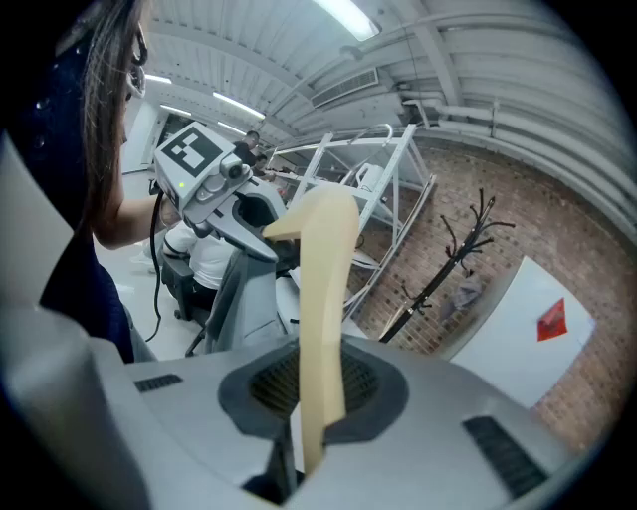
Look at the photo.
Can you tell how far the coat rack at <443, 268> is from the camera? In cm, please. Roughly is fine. 68cm.
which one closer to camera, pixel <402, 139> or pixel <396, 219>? Pixel <402, 139>.
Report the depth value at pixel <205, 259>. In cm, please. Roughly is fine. 68cm.
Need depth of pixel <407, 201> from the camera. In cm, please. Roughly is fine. 134cm.
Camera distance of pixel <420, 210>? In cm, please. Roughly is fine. 123cm.
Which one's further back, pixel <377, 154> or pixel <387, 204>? Pixel <387, 204>.
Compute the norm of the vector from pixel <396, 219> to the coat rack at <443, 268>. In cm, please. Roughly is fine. 53cm.
